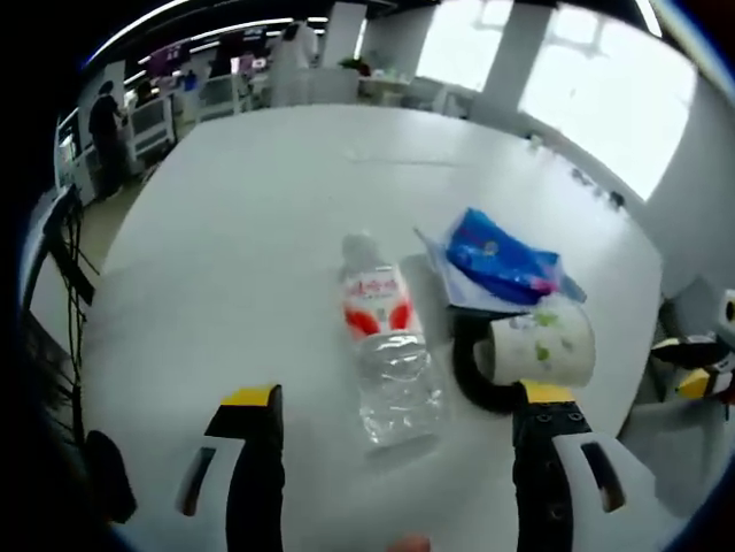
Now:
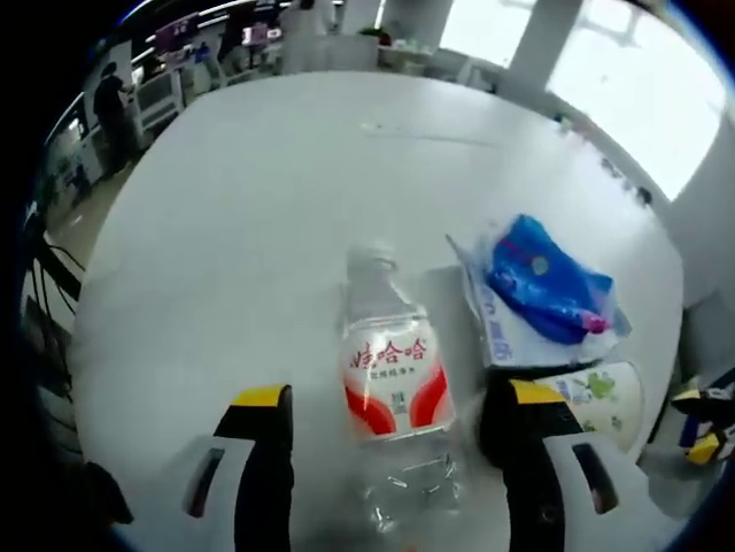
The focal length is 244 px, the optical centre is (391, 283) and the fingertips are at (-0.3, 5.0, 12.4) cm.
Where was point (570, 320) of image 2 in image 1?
[521, 284]
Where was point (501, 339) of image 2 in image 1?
[459, 293]
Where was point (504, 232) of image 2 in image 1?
[458, 222]
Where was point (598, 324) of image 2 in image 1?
[546, 286]
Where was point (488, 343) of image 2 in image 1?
[447, 293]
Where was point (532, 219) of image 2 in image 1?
[479, 211]
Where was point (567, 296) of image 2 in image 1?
[518, 268]
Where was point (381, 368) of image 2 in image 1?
[369, 294]
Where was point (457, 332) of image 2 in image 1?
[427, 296]
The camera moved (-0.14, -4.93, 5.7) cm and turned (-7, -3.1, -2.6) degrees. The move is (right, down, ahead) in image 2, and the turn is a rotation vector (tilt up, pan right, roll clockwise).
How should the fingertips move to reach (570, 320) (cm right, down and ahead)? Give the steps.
Same point in image 1: (521, 284)
Lens distortion: too large to triangulate
Depth ~ 15.5 cm
Right of the camera ~ 14.2 cm
Down from the camera ~ 2.9 cm
From the fingertips = (right, down, depth) - fingertips = (14.2, 2.9, 15.5) - (-0.3, 5.0, 12.4) = (14.5, -2.1, 3.1) cm
Between the fingers? no
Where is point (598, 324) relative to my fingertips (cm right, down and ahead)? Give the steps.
Same point in image 1: (546, 286)
Lens distortion: too large to triangulate
Depth ~ 15.1 cm
Right of the camera ~ 17.8 cm
Down from the camera ~ 3.6 cm
From the fingertips = (right, down, depth) - fingertips = (17.8, 3.6, 15.1) - (-0.3, 5.0, 12.4) = (18.1, -1.4, 2.7) cm
Between the fingers? no
